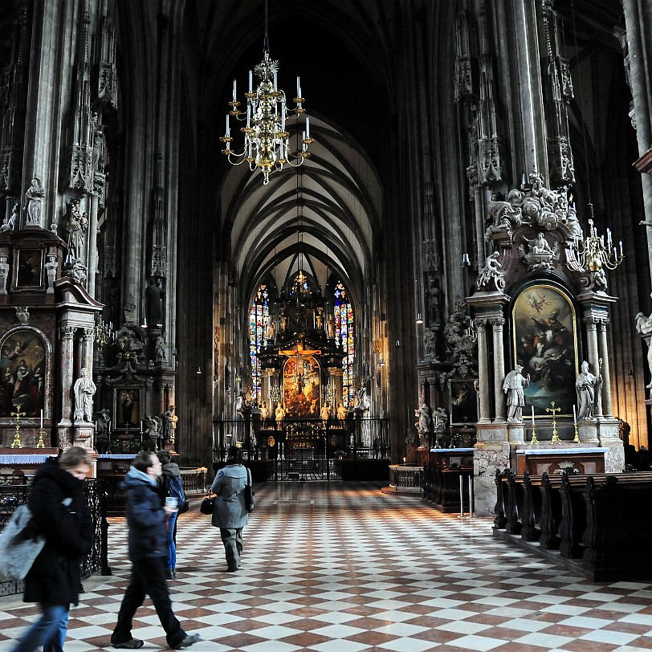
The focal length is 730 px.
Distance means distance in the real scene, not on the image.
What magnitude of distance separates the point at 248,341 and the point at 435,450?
39.1 meters

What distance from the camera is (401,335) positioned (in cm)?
2956

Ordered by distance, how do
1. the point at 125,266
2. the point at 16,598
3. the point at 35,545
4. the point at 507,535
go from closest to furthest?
the point at 35,545 → the point at 16,598 → the point at 507,535 → the point at 125,266

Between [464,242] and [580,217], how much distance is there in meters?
9.65

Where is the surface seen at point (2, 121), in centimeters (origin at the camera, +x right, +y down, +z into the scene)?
(-712, -450, 1598)

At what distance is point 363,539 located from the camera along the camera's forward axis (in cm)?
1087

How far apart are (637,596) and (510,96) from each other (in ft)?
39.0

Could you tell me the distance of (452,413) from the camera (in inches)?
853

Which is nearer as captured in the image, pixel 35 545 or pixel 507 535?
pixel 35 545

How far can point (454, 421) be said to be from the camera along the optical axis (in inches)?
858

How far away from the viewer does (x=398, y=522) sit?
43.8ft

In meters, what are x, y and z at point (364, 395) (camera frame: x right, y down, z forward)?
(2.40, 4.38, 45.72)

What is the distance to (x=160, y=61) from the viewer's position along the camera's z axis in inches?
966

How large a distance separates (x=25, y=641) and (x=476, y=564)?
19.2 ft

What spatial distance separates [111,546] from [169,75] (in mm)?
18632

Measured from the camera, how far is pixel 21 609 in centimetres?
628

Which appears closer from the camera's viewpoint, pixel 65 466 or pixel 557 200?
pixel 65 466

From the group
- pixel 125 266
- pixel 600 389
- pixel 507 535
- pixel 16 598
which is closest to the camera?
pixel 16 598

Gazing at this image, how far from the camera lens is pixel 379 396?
3959 centimetres

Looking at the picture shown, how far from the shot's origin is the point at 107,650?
5.00 m

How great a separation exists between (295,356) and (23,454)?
1626 inches

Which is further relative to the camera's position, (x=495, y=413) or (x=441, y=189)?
(x=441, y=189)

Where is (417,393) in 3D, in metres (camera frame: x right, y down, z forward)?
(3.46, 2.55, 27.55)
